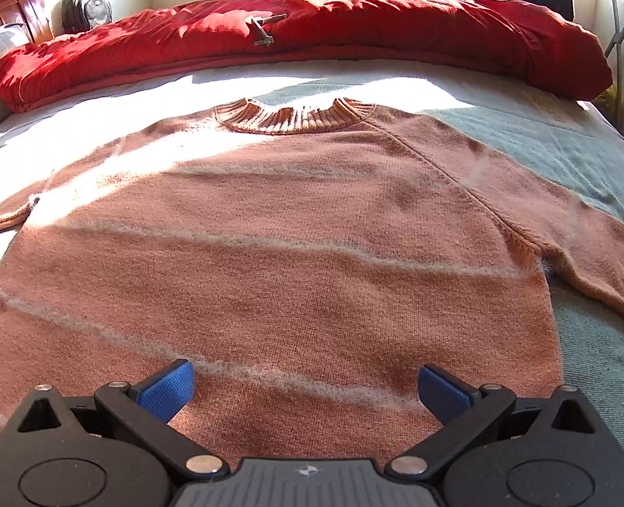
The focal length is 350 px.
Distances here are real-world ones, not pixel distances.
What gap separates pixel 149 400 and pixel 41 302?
204 millimetres

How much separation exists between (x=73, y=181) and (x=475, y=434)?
436mm

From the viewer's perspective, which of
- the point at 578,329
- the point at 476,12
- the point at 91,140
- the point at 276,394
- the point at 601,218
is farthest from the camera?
the point at 476,12

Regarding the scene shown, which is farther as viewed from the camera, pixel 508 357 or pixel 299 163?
pixel 299 163

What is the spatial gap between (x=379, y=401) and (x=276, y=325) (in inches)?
2.73

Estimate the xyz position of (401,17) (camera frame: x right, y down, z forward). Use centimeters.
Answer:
(17.2, -46.1, 54.3)

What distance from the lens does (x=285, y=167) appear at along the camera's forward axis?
295mm

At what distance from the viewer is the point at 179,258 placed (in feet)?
0.753

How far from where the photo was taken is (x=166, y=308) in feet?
0.663

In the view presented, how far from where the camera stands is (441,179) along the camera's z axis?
277 millimetres

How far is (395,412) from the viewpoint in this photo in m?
0.155

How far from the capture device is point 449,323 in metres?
0.187

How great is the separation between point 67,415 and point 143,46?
2.820 feet

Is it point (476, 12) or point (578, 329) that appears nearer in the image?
point (578, 329)

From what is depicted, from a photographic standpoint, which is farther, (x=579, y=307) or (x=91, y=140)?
(x=91, y=140)

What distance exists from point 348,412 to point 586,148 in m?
0.522

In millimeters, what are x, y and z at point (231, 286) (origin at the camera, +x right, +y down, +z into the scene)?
(-50, 20, 211)

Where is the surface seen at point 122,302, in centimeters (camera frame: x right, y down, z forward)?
(-12.7, 3.1, 20.7)

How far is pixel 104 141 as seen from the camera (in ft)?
1.405

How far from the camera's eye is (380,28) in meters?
0.567

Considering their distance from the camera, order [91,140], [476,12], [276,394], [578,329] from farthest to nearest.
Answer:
[476,12] → [91,140] → [578,329] → [276,394]

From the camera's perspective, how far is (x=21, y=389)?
16.1 centimetres

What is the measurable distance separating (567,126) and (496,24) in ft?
0.853
